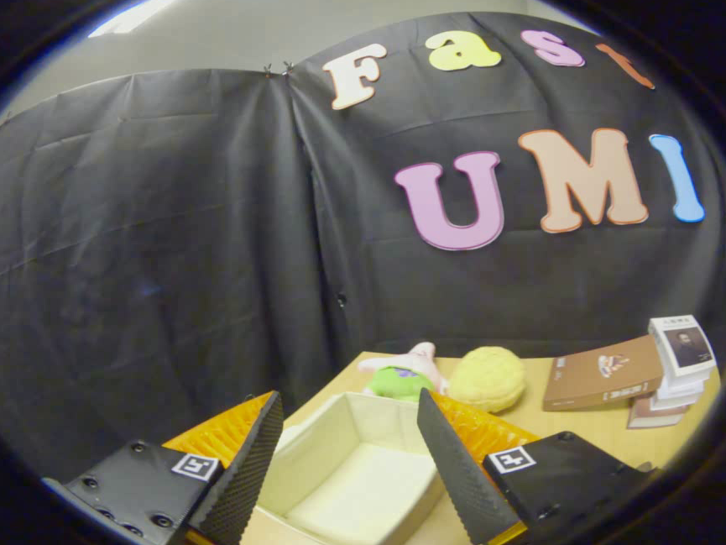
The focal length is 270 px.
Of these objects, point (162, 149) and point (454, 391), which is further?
point (162, 149)

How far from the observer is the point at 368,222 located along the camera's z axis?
36.63 inches

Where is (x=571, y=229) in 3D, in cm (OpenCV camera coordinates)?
(56.2, -14.2, 57.6)

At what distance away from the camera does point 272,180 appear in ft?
2.83

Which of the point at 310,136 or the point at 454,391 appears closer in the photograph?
the point at 454,391

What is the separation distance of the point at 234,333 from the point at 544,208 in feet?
3.18

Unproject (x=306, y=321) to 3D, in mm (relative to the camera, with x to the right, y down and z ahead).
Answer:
(-191, 189, 909)

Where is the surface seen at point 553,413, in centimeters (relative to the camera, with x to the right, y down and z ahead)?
(37.1, 29.8, 36.3)

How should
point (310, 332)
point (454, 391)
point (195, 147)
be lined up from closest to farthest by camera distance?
point (454, 391) → point (195, 147) → point (310, 332)

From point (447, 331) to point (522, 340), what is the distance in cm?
24.8

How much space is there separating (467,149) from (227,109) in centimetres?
82.6

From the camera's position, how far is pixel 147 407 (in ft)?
1.59

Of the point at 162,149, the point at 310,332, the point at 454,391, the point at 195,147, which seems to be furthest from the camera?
the point at 310,332

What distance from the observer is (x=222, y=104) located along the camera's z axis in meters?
0.71

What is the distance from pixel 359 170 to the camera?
2.989 ft

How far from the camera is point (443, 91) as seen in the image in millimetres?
667

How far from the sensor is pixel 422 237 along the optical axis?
843 millimetres

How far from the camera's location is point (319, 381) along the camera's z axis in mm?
936

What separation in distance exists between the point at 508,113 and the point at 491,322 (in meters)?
0.72

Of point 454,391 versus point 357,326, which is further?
point 357,326

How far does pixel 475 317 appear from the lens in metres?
0.79

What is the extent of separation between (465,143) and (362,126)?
1.259ft

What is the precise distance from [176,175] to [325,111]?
64.9 cm
